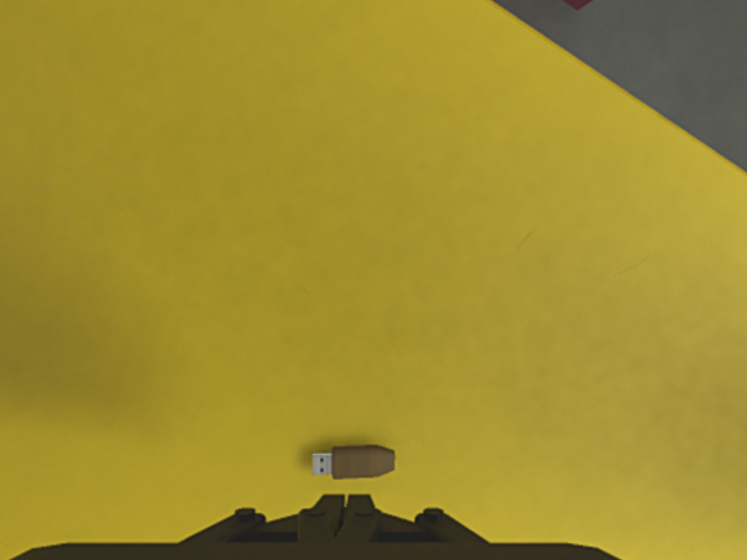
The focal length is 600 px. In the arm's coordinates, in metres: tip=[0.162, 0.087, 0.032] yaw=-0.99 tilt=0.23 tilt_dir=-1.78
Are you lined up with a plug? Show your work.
Plug: at (354, 462)
Where the gripper would land: (330, 454)
Gap right in the image ≈ 0.008 m
Gap up in the image ≈ -0.002 m
Image right, in the arm's axes = (cos(yaw), sin(yaw)) = (cos(-0.99), sin(-0.99)) = (0.549, -0.836)
Image up, in the arm's axes = (-sin(yaw), cos(yaw)) = (0.836, 0.549)
Move = gap right × image right + gap up × image up = 0.008 × (0.549, -0.836) + (-0.002) × (0.836, 0.549) = (0.003, -0.008) m
Goal = tip + move = (0.162, 0.087) + (0.003, -0.008) = (0.165, 0.079) m
Length of the move = √(0.003² + (-0.008)²) = 0.009 m
Lined up (within 0.02 m)? 0.009 < 0.02, so yes
